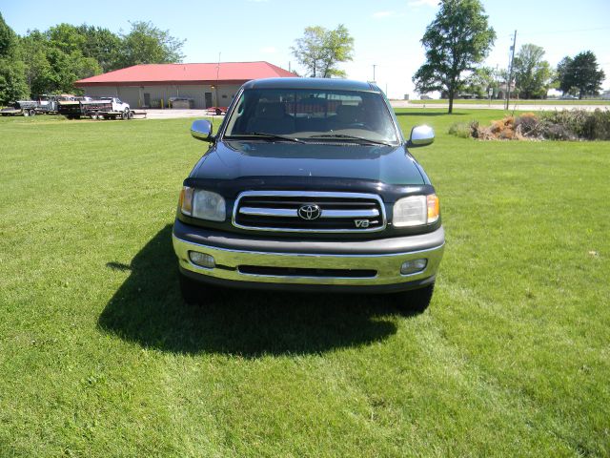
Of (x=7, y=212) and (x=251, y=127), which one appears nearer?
(x=251, y=127)

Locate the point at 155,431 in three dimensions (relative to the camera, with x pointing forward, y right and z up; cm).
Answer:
(227, -76, -103)

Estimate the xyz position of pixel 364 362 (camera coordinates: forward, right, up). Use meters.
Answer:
(2.86, 0.38, -0.86)

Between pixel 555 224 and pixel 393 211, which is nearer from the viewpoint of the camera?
pixel 393 211

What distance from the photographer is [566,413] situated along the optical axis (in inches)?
95.3

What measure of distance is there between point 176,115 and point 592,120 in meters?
30.7

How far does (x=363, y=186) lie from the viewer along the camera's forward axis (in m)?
2.86

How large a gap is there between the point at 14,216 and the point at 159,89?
54621mm

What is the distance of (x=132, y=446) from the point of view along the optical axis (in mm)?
2174

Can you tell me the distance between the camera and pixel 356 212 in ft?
9.32

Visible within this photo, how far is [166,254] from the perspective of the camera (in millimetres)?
4688

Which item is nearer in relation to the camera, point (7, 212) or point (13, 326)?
point (13, 326)

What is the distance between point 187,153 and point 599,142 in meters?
13.7

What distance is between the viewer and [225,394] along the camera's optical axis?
2539 mm

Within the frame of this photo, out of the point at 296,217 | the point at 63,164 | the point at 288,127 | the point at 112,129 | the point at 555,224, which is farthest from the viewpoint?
the point at 112,129

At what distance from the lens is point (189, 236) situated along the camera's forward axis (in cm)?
295

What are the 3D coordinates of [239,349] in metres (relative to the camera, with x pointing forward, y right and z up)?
(2.99, -0.44, -0.81)

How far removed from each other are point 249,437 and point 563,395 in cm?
180

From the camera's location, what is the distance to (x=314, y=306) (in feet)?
11.8

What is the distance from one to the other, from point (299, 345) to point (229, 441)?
93 centimetres

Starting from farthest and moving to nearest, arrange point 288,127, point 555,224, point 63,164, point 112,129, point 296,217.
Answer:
point 112,129, point 63,164, point 555,224, point 288,127, point 296,217

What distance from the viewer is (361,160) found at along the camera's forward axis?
3252 millimetres

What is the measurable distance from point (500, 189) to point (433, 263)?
18.6ft
